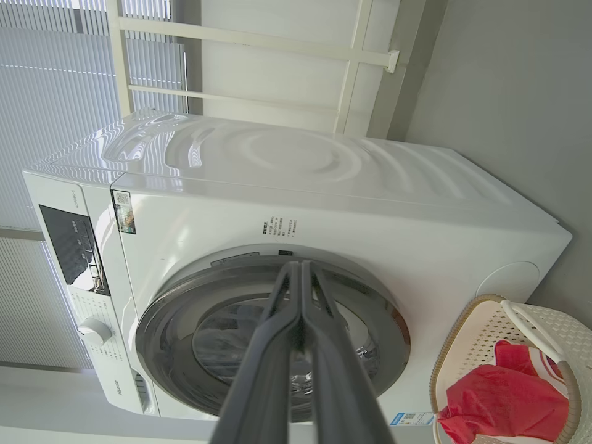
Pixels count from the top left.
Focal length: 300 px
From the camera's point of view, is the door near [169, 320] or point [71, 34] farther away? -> point [71, 34]
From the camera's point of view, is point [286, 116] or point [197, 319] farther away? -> point [286, 116]
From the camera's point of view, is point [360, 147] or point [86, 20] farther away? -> point [86, 20]
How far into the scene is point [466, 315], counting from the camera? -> 51.5 cm
